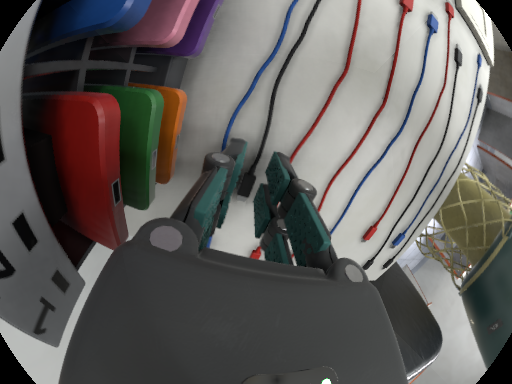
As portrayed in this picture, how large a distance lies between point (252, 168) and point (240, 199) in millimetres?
36

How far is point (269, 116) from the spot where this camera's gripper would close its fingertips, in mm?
58

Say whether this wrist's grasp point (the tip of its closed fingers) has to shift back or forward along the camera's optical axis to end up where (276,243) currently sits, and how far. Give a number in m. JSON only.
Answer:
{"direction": "back", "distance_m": 0.032}

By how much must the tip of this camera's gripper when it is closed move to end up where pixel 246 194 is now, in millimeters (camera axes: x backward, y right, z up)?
(-39, -5, -8)

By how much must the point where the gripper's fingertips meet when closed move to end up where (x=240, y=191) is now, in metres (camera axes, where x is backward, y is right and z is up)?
(-0.037, -0.010, -0.005)

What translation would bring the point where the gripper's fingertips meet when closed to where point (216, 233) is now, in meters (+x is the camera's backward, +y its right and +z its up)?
(-0.076, -0.043, -0.056)

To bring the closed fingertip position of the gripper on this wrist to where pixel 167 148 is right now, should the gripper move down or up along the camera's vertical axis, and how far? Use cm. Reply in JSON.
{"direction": "up", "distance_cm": 2.4}

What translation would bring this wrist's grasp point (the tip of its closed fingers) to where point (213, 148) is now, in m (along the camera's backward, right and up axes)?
(-0.022, -0.034, 0.033)

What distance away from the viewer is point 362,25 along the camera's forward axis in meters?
0.086

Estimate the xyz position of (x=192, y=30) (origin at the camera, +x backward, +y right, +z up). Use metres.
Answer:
(-0.068, -0.038, 0.096)

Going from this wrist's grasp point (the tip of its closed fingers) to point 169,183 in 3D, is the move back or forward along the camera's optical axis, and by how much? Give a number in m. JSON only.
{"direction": "forward", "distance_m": 0.039}

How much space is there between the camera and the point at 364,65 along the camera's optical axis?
108 mm

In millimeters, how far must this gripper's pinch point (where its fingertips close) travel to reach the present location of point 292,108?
73

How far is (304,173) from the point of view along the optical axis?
16.5cm

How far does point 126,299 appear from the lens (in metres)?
0.020

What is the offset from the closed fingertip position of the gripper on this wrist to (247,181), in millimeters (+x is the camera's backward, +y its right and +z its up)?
(-32, -4, 4)

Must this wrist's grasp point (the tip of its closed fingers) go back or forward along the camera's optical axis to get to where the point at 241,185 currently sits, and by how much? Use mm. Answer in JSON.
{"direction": "forward", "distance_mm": 34}

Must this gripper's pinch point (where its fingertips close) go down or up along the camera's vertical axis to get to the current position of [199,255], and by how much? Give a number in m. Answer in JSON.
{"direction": "down", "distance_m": 0.022}
